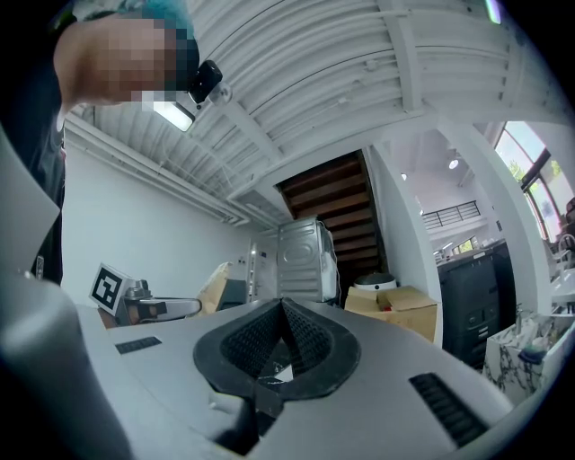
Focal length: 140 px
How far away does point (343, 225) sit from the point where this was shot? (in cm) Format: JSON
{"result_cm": 207}
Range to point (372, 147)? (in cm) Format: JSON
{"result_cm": 127}
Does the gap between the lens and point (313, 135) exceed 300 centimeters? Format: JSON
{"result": false}
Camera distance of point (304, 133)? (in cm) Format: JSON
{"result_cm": 137}
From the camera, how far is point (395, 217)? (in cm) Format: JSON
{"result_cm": 120}
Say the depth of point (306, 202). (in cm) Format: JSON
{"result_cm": 200}
